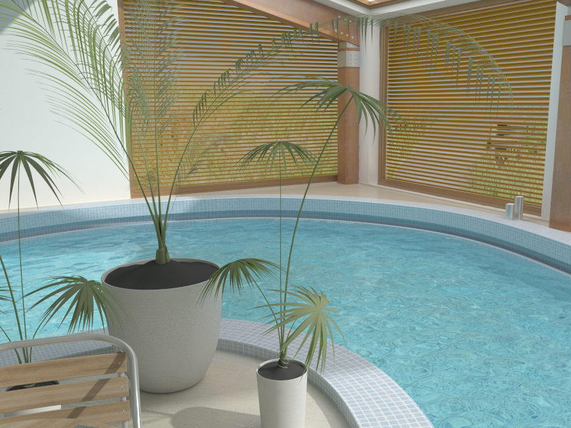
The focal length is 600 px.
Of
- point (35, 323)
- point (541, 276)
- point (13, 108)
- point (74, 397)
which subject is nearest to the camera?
point (74, 397)

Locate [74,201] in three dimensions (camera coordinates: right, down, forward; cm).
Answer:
(-333, -20, 962)

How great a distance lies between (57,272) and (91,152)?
10.9 feet

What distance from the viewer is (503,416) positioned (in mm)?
3498

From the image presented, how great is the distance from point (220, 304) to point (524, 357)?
2.35 metres

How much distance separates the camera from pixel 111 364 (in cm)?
224

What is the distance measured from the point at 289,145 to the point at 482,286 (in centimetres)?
379

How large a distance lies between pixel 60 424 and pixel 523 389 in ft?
10.2

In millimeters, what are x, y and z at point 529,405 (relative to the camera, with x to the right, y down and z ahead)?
(1499, 1176, 3624)

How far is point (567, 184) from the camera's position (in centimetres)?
713

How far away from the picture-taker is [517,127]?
8655 mm

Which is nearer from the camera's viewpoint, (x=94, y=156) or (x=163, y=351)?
(x=163, y=351)

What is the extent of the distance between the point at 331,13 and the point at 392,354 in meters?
7.90

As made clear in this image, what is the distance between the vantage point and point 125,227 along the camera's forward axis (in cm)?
913

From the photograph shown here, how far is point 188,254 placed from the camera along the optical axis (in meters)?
7.44

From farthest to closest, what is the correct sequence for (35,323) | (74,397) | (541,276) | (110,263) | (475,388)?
(110,263)
(541,276)
(35,323)
(475,388)
(74,397)

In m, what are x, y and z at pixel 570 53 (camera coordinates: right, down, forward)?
(3.33, -1.88, 6.94)

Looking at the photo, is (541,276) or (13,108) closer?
(541,276)

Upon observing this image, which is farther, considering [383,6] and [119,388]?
[383,6]

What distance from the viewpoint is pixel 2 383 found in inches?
84.7

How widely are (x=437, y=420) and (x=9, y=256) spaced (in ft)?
19.4

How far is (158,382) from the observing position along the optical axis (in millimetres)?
3272

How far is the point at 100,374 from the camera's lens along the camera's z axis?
2.23 metres
